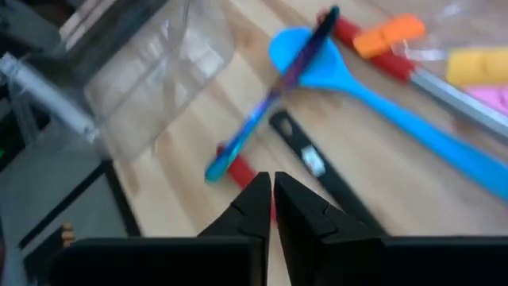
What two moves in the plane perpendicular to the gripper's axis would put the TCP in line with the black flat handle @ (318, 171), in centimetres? right by 5.2, down by 5.6
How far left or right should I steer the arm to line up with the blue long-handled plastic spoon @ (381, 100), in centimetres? right by 10.6
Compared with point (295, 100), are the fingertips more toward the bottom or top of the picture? bottom
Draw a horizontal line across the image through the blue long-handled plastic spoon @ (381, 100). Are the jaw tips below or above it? below
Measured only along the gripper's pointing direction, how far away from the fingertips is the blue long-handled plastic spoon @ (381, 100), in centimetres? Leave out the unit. 13.7
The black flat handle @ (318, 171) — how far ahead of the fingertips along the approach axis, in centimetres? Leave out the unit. 12.5
